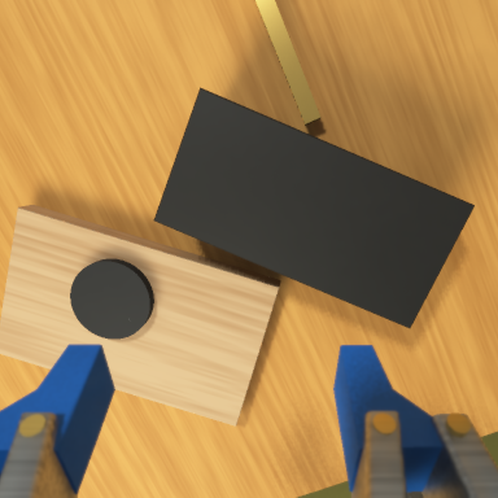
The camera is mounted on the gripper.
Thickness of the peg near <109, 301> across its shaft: 5.4 centimeters
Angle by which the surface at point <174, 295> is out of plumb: 90 degrees
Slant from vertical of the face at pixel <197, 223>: 90 degrees
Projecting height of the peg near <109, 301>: 0.7 centimeters
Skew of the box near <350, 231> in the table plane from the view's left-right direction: 22 degrees
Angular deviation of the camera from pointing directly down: 14 degrees
